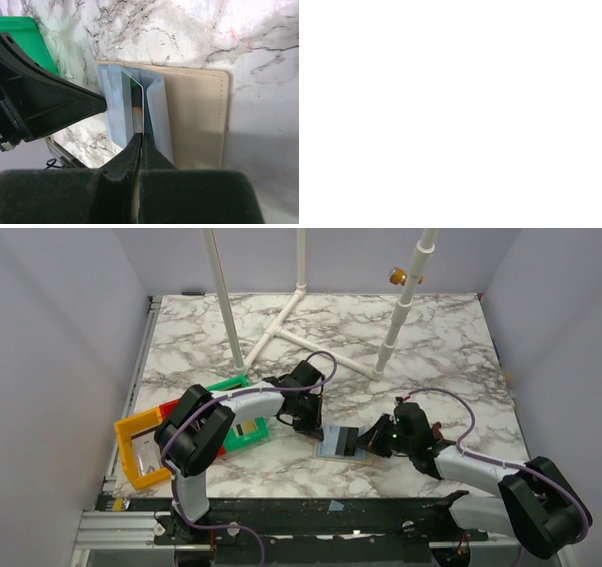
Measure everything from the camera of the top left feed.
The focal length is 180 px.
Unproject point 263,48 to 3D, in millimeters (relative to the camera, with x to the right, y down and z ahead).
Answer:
(55, -32, 89)

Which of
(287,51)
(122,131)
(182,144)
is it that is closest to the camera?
(287,51)

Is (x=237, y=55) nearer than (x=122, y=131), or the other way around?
(x=237, y=55)

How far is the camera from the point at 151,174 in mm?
33

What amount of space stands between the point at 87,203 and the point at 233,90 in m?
0.100

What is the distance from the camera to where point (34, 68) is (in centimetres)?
17.9

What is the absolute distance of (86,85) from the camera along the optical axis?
259 millimetres

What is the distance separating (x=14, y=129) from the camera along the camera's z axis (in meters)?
0.175

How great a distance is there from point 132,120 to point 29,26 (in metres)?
0.288

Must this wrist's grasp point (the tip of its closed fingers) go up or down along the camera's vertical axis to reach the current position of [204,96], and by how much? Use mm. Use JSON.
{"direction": "up", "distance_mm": 31}

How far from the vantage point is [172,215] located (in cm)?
2.9

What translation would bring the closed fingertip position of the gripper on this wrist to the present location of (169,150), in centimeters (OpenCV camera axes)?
(2.1, 1.1, 0.2)

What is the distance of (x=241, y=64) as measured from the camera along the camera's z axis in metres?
0.099

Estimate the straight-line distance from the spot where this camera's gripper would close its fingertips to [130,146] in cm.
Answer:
3.9

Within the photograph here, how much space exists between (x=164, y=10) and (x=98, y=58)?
0.111 meters

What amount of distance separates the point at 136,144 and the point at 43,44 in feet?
1.065

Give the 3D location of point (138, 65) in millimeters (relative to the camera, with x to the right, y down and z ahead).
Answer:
(-11, -42, 161)

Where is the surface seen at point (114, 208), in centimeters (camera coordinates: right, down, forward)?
(-1.0, 2.6, 4.9)

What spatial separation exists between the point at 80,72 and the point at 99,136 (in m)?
0.099

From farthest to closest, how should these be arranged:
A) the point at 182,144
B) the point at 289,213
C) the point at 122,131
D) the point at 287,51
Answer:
the point at 122,131, the point at 182,144, the point at 289,213, the point at 287,51

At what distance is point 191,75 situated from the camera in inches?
4.87

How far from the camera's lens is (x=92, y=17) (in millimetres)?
191

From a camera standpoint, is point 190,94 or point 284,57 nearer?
point 284,57

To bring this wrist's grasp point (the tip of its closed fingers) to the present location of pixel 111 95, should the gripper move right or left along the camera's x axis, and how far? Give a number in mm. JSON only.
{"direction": "left", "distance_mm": 37}

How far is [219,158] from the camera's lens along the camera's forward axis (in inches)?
5.07

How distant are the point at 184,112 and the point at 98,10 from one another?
0.439ft

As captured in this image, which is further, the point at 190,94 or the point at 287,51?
the point at 190,94
